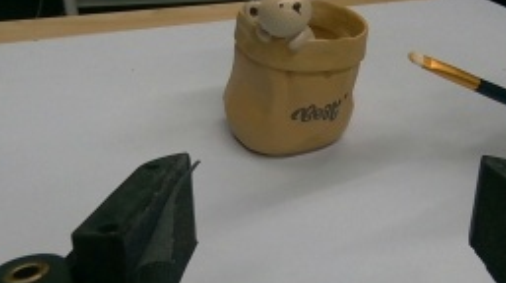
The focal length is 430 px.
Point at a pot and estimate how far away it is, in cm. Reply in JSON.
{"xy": [296, 95], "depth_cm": 24.2}
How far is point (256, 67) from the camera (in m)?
0.237
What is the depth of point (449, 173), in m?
0.280
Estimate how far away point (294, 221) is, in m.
0.228
